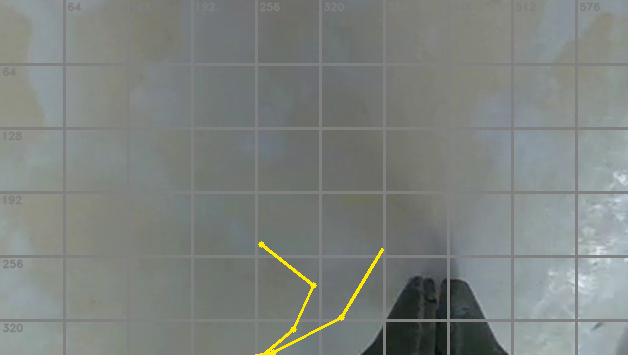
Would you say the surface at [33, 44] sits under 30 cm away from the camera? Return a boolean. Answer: true
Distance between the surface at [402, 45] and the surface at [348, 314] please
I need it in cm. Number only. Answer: 5.4
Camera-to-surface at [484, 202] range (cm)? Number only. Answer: 14.2
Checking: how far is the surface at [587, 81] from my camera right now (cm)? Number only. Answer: 13.3
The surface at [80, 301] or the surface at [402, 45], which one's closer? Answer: surface at [402, 45]
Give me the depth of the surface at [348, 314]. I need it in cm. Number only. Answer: 15.3
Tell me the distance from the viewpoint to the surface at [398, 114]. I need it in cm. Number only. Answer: 13.8
